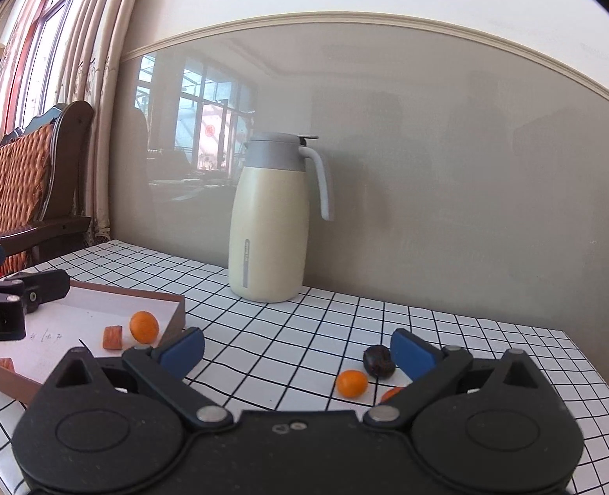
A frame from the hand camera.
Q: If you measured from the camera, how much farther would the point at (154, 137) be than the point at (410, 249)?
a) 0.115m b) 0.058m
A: a
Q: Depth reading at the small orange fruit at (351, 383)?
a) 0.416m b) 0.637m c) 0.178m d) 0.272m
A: d
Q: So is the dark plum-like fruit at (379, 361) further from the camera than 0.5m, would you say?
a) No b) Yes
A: a
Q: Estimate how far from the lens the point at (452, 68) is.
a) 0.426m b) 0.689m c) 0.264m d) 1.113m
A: a
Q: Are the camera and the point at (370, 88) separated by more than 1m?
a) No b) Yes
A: a
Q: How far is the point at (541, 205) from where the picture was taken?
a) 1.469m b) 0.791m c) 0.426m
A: c
